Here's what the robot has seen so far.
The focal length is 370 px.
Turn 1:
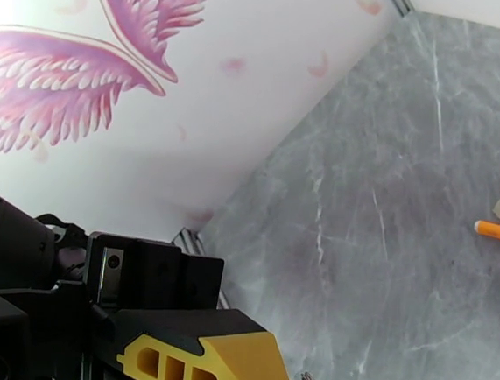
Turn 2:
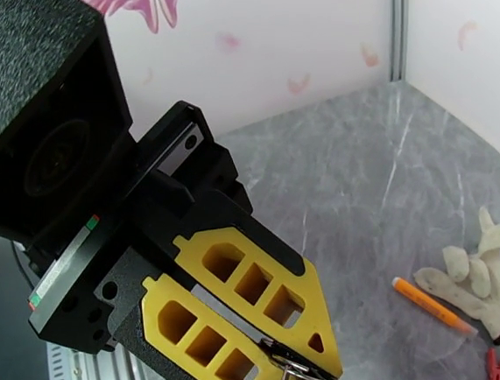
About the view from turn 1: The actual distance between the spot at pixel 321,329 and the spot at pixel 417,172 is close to 25.7 cm.
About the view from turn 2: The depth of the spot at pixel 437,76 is 72.8 cm.
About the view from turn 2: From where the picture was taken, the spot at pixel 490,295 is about 38.2 cm away.
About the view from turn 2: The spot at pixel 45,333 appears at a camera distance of 10.2 cm.
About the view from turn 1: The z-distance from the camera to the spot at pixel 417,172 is 48.8 cm.
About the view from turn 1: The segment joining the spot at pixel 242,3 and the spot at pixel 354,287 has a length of 55.8 cm.
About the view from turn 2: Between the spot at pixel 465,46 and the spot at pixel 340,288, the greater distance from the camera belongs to the spot at pixel 465,46.
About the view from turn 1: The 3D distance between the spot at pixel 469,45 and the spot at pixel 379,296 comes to 48.1 cm.
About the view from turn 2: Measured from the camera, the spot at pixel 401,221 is 51.7 cm away.
